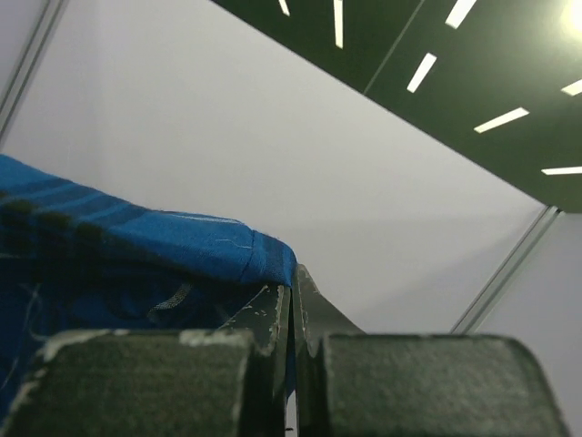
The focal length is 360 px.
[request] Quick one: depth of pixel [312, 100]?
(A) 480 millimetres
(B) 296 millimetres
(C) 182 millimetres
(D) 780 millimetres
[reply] (D)
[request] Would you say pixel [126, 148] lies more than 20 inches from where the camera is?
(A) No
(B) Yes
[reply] (B)
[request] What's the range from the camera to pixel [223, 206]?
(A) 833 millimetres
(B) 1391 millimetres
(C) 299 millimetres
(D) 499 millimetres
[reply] (A)
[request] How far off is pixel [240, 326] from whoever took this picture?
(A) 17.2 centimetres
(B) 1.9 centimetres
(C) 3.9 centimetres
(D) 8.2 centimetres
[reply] (D)
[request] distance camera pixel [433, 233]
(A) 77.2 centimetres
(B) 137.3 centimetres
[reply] (A)
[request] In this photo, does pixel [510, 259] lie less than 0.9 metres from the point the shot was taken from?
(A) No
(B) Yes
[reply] (B)
